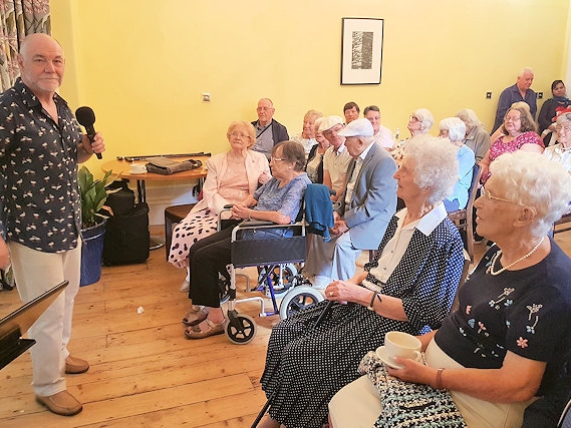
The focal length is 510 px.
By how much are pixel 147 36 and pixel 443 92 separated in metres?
3.53

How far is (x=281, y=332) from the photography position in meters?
1.99

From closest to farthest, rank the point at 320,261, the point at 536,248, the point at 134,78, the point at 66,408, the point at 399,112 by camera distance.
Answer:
the point at 536,248 → the point at 66,408 → the point at 320,261 → the point at 134,78 → the point at 399,112

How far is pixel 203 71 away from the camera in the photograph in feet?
17.2

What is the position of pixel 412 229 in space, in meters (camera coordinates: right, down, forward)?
(0.47, 0.06, 1.88)

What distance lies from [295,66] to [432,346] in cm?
446

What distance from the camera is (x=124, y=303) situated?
3.48 meters

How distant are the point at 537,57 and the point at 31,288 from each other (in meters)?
6.56

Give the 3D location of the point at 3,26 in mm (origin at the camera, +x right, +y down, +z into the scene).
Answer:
(-1831, -1219, 3355)

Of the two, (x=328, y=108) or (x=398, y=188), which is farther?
(x=328, y=108)

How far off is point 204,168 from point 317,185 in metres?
1.88

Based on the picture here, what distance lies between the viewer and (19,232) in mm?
2084

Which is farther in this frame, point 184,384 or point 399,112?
point 399,112

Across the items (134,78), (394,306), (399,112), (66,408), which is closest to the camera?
(394,306)

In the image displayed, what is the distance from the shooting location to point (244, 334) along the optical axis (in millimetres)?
2927

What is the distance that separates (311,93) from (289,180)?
291cm

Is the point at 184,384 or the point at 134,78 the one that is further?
the point at 134,78

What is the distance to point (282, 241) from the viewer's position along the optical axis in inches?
112

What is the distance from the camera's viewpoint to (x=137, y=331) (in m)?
3.08

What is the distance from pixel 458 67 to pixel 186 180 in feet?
11.8

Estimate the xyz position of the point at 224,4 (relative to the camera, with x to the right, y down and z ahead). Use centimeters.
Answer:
(-62, -212, 516)

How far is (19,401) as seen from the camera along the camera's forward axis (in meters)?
2.41

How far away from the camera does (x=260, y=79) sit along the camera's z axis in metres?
5.46
